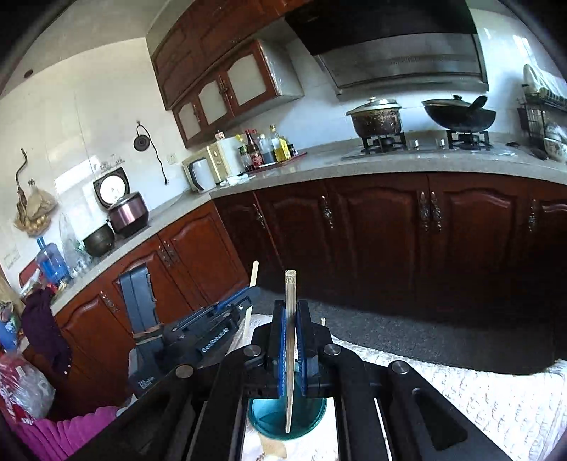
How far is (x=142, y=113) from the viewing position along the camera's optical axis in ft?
3.992

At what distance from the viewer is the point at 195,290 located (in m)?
1.246

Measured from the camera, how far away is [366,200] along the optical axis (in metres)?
0.751

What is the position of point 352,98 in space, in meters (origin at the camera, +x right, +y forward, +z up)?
(0.379, 0.968, 0.867)

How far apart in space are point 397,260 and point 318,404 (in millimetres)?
712

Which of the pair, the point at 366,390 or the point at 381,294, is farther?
the point at 381,294

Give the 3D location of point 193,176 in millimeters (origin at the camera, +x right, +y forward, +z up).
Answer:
(-597, 1273, 489)

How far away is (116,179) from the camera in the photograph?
108.5 cm

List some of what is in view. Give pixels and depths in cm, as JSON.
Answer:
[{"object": "teal cup", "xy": [304, 420], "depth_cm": 23.4}]

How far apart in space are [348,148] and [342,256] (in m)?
0.571

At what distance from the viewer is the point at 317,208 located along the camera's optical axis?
902 millimetres

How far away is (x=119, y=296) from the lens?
0.881 meters

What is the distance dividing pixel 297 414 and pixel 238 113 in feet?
4.712

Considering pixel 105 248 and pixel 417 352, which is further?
pixel 105 248

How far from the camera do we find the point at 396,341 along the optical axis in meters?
0.880

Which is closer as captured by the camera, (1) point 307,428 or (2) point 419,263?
(1) point 307,428

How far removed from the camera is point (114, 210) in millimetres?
906

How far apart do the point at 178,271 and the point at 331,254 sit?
0.846 metres
